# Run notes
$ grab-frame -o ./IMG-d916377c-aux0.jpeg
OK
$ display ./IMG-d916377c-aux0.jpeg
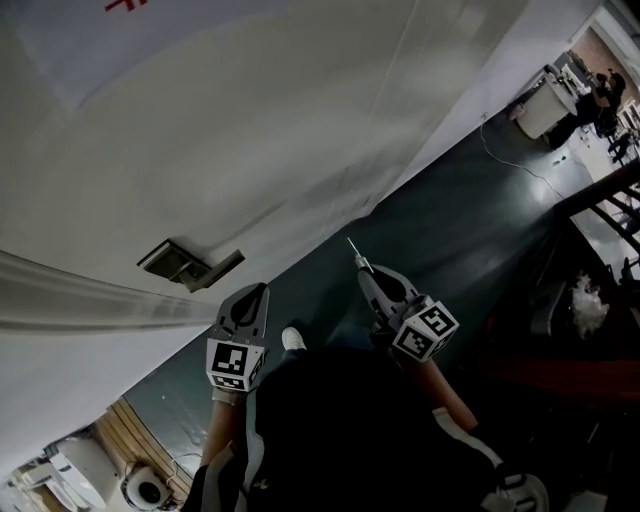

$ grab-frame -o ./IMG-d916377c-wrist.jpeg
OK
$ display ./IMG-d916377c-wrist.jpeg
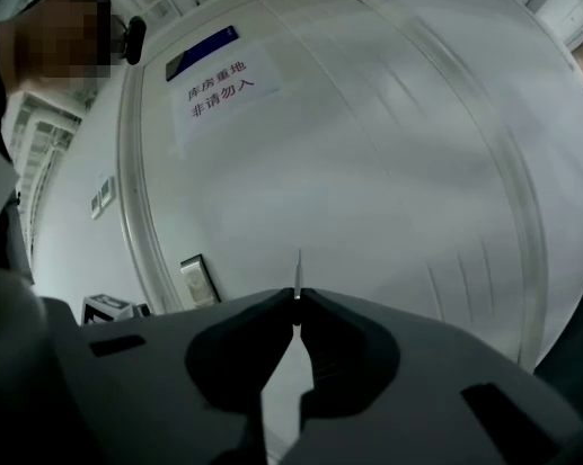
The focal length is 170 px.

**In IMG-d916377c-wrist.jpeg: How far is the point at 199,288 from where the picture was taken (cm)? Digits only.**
37.2

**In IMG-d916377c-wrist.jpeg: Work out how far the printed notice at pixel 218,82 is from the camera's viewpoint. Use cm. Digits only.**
34.0

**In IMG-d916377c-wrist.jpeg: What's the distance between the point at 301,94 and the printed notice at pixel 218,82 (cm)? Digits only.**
24.8

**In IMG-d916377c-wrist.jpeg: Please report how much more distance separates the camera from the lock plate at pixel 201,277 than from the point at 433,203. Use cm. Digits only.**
9.1

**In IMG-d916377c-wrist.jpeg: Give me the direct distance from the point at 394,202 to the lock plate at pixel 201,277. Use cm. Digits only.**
44.3

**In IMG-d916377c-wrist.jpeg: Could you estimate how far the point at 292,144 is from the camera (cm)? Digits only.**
32.1

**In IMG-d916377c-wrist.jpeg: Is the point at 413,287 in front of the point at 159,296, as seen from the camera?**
yes

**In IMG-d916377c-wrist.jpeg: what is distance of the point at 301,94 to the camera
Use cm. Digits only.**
30.7

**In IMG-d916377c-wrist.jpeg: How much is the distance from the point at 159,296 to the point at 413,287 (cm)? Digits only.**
61.1

